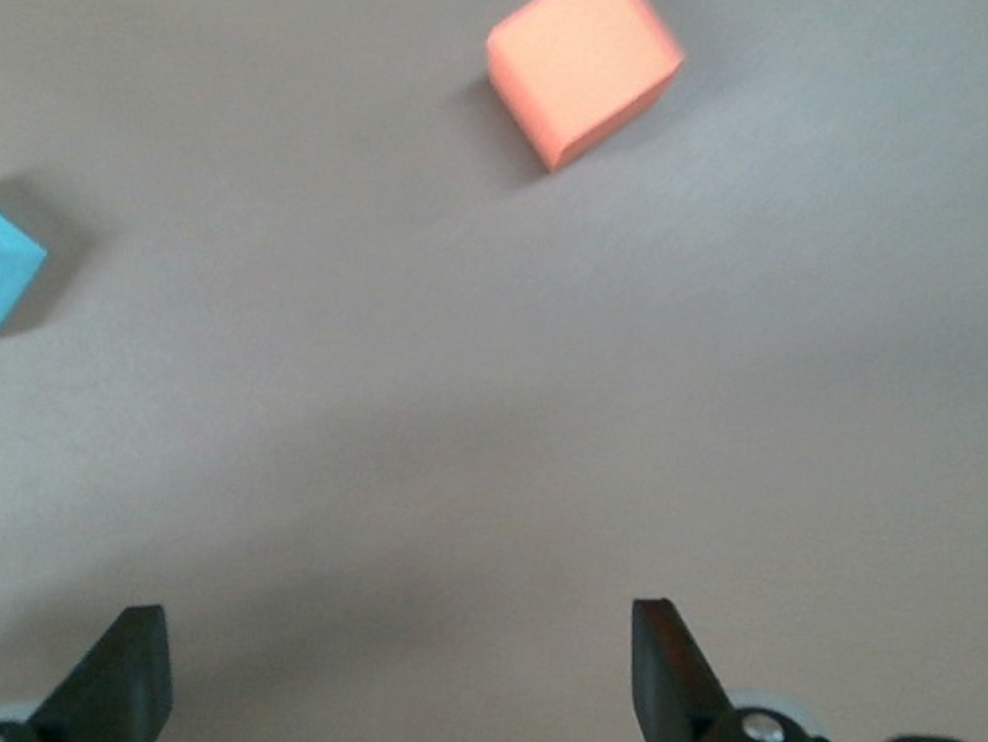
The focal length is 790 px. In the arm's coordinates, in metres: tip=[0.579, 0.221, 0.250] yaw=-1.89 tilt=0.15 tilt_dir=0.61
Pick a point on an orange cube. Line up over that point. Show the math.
Orange cube: at (584, 57)
Going straight down, the gripper lands at: (487, 425)
Offset right in the picture: about 0.049 m
Offset up in the picture: about 0.168 m
Picture right, in the arm's axes = (cos(yaw), sin(yaw)) = (cos(-1.89), sin(-1.89)) = (-0.314, -0.949)
Picture up, in the arm's axes = (-sin(yaw), cos(yaw)) = (0.949, -0.314)
Move = offset right * picture right + offset up * picture up = 0.049 * (-0.314, -0.949) + 0.168 * (0.949, -0.314) = (0.144, -0.099) m
New position = tip + move = (0.579, 0.221) + (0.144, -0.099) = (0.723, 0.122) m
Length of the move = sqrt(0.144^2 + (-0.099)^2) = 0.175 m
Lined up already (within 0.02 m)? 0.175 >= 0.02, so no
